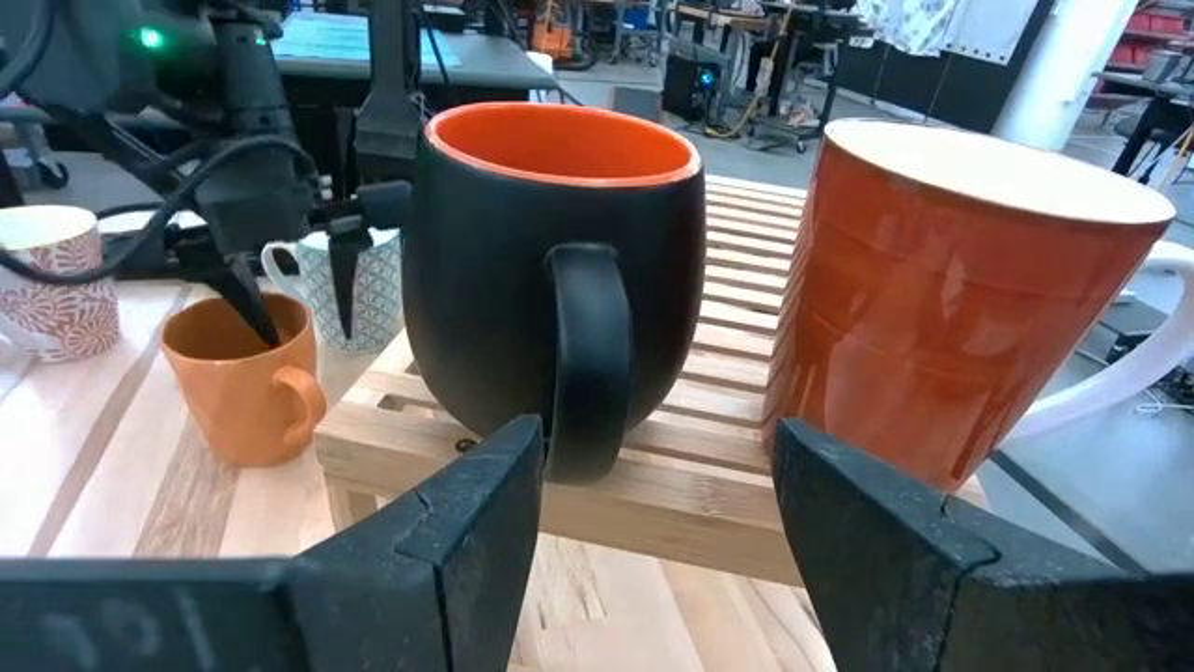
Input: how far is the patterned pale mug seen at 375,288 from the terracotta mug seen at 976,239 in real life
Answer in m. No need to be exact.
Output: Roughly 0.47 m.
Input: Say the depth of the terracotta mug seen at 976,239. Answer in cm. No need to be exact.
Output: I'd say 16 cm.
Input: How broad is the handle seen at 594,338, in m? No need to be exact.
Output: I'd say 0.02 m.
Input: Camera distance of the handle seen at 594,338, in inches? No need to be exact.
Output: Approximately 6 in.
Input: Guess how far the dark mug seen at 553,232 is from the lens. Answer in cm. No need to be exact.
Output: The depth is 16 cm.
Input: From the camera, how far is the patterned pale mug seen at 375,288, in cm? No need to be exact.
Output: Estimated at 52 cm.
